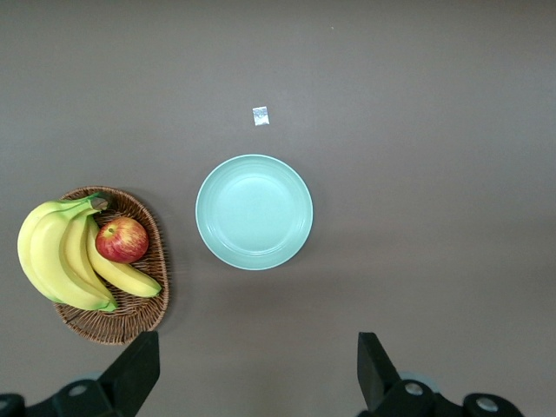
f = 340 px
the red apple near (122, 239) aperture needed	7.6 cm.
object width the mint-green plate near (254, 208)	19.7 cm.
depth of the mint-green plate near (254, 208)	58.9 cm.
